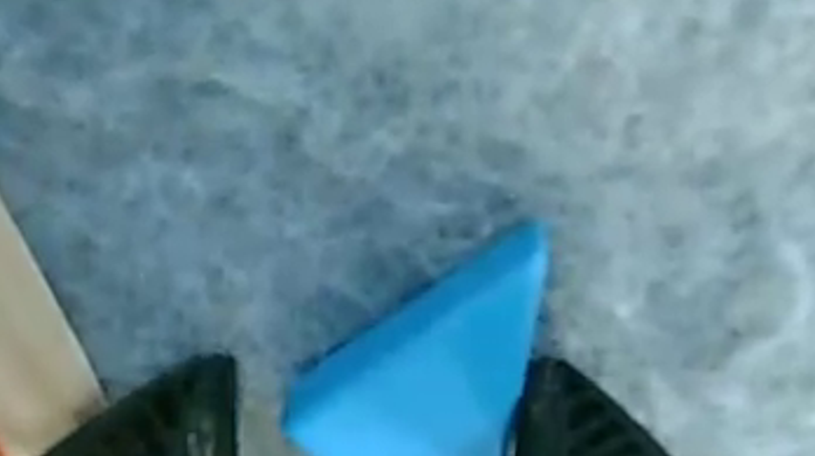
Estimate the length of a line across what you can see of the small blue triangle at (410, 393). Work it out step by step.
Actual size ≈ 2.4 cm
Opposite edges: (299, 372), (513, 414)
Apparent size = sqrt((513 - 299)^2 + (414 - 372)^2) = 218 px
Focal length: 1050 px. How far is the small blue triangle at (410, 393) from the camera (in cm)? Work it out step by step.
Distance from the camera = focal length * actual size / apparent size = 1050 * 2.4 / 218 = 11.6 cm
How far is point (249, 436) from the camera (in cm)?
12.2
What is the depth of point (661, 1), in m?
0.10
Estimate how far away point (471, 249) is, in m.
0.11
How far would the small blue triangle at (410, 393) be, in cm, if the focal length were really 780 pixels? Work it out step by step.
Distance from the camera = focal length * actual size / apparent size = 780 * 2.4 / 218 = 8.6 cm
